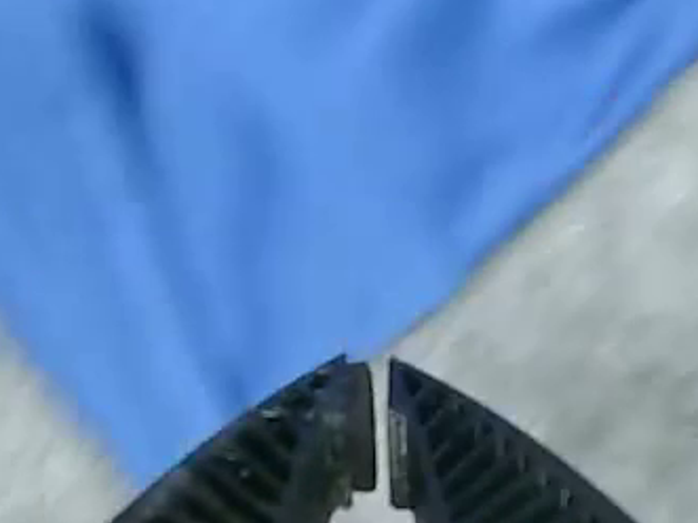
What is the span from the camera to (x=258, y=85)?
0.19 meters

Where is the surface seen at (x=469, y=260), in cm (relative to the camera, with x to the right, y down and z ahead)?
(2.6, 0.0, 20.7)

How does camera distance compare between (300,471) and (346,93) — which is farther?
(346,93)

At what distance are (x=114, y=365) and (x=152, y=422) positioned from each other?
15mm

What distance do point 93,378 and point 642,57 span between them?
0.440ft

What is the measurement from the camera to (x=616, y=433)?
0.732 feet

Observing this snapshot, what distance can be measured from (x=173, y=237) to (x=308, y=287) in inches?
1.17

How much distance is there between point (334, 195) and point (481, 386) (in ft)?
0.18

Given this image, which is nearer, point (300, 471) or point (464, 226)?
point (300, 471)

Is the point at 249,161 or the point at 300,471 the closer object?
the point at 300,471

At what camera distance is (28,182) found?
0.640 feet

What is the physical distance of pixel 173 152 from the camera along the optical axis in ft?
0.64

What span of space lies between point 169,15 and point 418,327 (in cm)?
8.3

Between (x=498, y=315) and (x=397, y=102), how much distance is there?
5.3 cm

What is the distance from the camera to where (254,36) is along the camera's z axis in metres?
0.19

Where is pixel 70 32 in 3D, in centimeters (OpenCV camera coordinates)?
(-5.3, -4.4, 18.9)

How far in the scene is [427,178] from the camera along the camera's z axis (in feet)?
0.66

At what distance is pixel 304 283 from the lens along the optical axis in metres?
0.20

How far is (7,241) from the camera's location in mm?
198

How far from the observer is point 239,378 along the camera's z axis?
210mm

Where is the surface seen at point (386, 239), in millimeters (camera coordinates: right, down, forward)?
(8, -5, 205)
